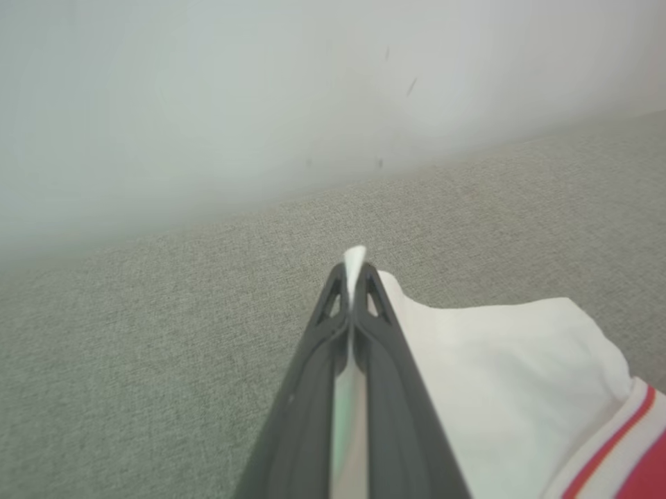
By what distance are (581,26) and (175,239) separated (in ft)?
1.676

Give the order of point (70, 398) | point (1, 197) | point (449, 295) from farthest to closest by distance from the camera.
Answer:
1. point (1, 197)
2. point (449, 295)
3. point (70, 398)

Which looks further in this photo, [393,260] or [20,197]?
[20,197]

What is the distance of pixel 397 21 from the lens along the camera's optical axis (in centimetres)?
32.2

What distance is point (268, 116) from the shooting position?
33.8cm

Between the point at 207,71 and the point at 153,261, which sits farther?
the point at 207,71

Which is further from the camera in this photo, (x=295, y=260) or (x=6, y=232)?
(x=6, y=232)

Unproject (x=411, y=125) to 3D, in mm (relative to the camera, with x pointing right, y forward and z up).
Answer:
(94, 404, 148)

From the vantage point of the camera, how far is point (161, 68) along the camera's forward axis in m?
0.280

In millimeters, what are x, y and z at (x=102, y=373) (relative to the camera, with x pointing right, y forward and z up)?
(-103, 149, -55)

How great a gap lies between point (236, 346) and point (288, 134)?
26.0 centimetres

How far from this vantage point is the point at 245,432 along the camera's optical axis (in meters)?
0.131

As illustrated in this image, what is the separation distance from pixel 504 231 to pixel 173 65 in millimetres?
288

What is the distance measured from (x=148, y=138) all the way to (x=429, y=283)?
0.916 ft

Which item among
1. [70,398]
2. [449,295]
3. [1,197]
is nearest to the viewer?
[70,398]

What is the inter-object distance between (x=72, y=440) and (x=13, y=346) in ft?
0.218

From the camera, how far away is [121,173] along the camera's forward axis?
0.321 metres

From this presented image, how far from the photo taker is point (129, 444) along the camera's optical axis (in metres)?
0.127

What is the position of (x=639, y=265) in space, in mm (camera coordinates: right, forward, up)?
(192, 196, -10)

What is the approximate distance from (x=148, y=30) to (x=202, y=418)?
0.281 metres

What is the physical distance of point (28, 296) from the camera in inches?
7.24

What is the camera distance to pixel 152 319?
0.559 ft

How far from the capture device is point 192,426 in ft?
0.435
